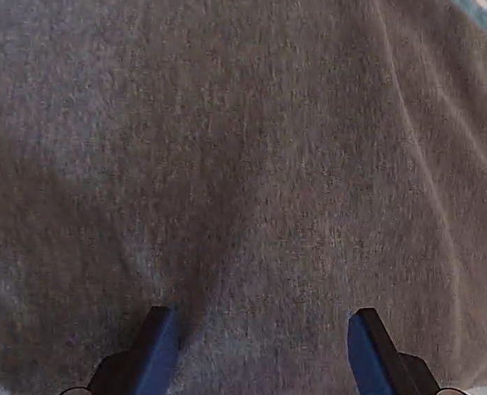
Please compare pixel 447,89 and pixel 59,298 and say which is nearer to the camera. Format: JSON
{"result": "pixel 59,298"}

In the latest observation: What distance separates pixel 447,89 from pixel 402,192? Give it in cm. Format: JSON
{"result_cm": 7.0}

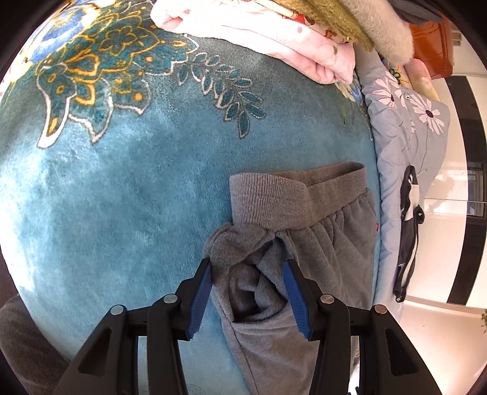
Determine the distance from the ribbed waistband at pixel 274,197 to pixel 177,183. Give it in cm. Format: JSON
{"result_cm": 7.3}

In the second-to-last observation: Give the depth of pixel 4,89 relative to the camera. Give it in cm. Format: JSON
{"result_cm": 11.7}

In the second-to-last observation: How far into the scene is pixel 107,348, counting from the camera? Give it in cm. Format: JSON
{"result_cm": 12.4}

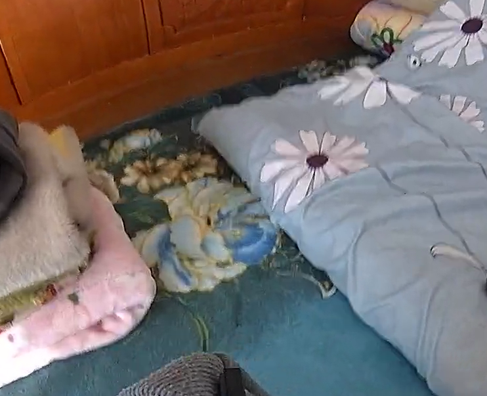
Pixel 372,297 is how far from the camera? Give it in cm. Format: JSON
{"result_cm": 38.2}

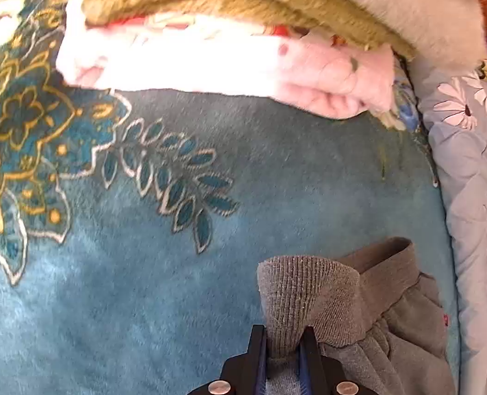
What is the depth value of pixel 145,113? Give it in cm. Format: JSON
{"result_cm": 18.7}

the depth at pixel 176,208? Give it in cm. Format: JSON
{"result_cm": 18.3}

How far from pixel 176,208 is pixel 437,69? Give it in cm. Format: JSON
{"result_cm": 47.8}

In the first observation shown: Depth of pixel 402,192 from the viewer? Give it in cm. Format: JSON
{"result_cm": 16.4}

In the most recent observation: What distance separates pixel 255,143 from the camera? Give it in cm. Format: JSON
{"result_cm": 22.8}

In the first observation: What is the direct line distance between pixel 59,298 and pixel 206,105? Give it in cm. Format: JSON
{"result_cm": 7.8}

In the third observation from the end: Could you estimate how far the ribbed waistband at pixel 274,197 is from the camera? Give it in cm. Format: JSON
{"result_cm": 13.7}

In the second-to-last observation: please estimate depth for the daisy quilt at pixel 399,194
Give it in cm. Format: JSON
{"result_cm": 45.3}

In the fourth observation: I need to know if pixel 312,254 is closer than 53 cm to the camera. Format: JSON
{"result": true}

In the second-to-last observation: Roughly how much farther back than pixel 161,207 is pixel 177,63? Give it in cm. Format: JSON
{"result_cm": 19.0}

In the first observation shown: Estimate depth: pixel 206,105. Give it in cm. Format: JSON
{"result_cm": 14.1}

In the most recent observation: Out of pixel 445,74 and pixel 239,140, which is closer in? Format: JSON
{"result": "pixel 239,140"}

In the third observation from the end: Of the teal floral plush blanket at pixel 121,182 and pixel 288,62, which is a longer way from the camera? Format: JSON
{"result": "pixel 288,62"}

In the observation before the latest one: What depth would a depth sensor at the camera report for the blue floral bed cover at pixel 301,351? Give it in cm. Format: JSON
{"result_cm": 38.3}

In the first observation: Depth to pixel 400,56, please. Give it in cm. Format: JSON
{"result_cm": 17.7}

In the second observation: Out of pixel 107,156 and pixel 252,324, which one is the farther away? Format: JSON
{"result": "pixel 252,324"}

